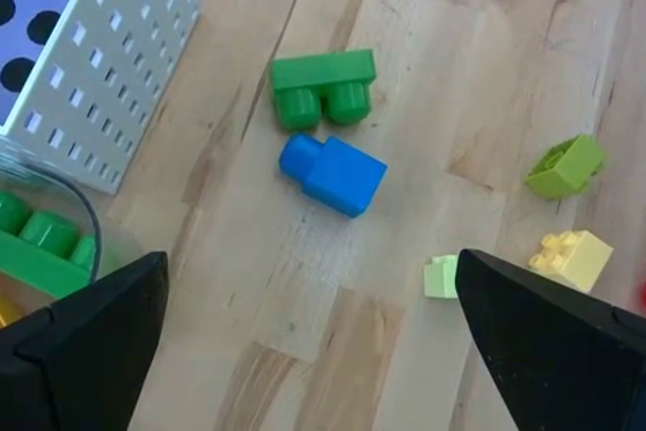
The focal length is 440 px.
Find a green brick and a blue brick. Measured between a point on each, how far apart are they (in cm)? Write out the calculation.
Green brick: at (324, 84), depth: about 26.3 cm
Blue brick: at (331, 174), depth: about 25.1 cm
Difference in the image plane: about 5.4 cm
Depth difference = 26.3 - 25.1 = 1.2 cm
Straight-line distance = sqrt(difference in the image plane^2 + depth difference^2) = sqrt(5.4^2 + 1.2^2) = 5.5 cm
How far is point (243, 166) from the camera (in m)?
0.282
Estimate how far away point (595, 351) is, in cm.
6.6
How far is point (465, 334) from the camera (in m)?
0.267
